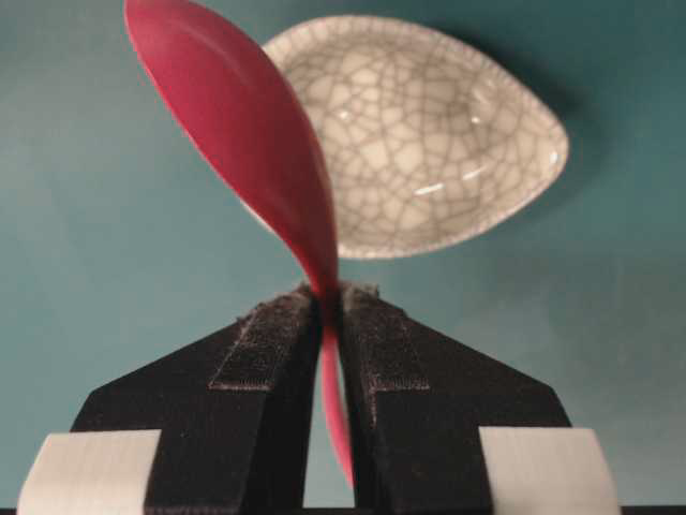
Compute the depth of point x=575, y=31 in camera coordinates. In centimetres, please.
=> 19 cm
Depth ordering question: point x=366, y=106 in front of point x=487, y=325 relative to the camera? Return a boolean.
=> true
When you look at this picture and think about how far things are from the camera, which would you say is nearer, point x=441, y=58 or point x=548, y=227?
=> point x=441, y=58
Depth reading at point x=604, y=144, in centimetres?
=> 20 cm
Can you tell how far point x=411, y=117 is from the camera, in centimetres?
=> 19 cm
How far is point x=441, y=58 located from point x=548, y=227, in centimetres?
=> 6 cm
